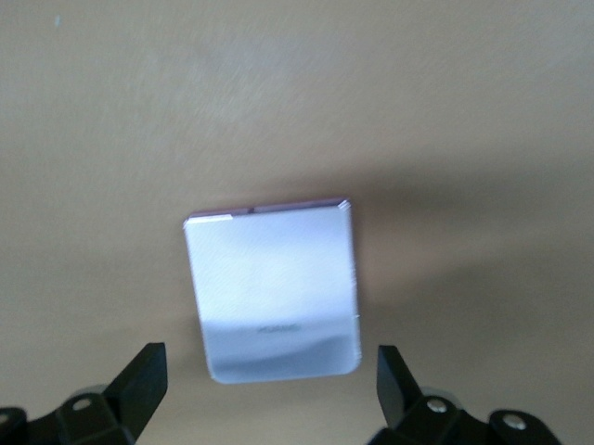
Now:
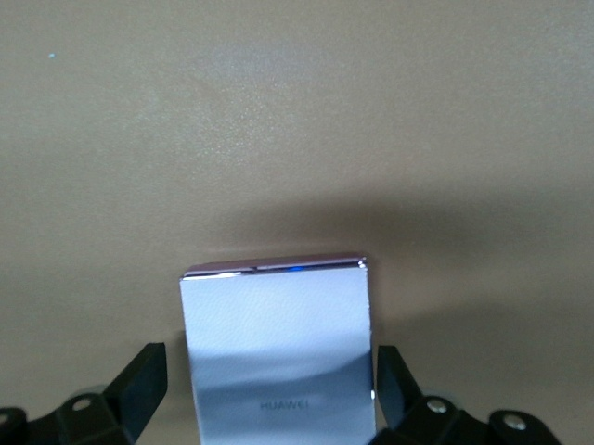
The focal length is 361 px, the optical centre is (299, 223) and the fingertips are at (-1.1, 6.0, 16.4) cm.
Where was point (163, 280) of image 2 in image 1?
[169, 232]
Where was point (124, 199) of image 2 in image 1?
[131, 154]
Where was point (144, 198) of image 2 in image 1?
[149, 152]
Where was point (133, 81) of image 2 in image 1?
[134, 43]
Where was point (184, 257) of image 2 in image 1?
[187, 205]
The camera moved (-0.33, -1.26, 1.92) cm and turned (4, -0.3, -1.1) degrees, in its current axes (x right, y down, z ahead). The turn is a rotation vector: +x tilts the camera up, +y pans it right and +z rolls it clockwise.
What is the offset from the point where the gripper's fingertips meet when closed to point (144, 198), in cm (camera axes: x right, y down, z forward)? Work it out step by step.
Same point in image 1: (149, 152)
Lens distortion: small
Corrected for the turn = (149, 152) rotated by (-4, 0.3, 1.1) degrees = (154, 175)
Shift in y = 175 − 198 = -23 px
Pixels from centre = 175 − 223 = -48 px
Depth = (focal length × move down − pixels from centre × move ahead) / shift = (361 × (-1.26) − (-48) × 1.92) / (-23) = (-454.86 − (-92.16)) / (-23) = -362.7 / (-23) = 15.8 cm
Right of the camera = (x − centre x) × depth / focal length = (144 − 299) × 15.8 / 361 = -6.8 cm
Down from the camera = (y − centre y) × depth / focal length = (198 − 223) × 15.8 / 361 = -1.1 cm
Offset = (right, down, depth) − fingertips = (-6.8, -1.1, 15.8) − (-1.1, 6.0, 16.4) = (-5.7, -7.1, -0.6) cm
Between the fingers? no
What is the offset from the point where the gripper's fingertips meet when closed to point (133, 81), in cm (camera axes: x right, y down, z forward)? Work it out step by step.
Same point in image 1: (134, 43)
Lens distortion: small
Corrected for the turn = (134, 43) rotated by (-4, 0.3, 1.1) degrees = (145, 71)
Shift in x = 145 − 133 = 12 px
Pixels from centre = 145 − 299 = -154 px
Depth = (focal length × move right − pixels from centre × move ahead) / shift = (361 × (-0.33) − (-154) × 1.92) / 12 = (-119.13 − (-295.68)) / 12 = 176.55 / 12 = 14.7 cm
Right of the camera = (x − centre x) × depth / focal length = (133 − 299) × 14.7 / 361 = -6.8 cm
Down from the camera = (y − centre y) × depth / focal length = (81 − 223) × 14.7 / 361 = -5.8 cm
Offset = (right, down, depth) − fingertips = (-6.8, -5.8, 14.7) − (-1.1, 6.0, 16.4) = (-5.7, -11.8, -1.7) cm
Between the fingers? no
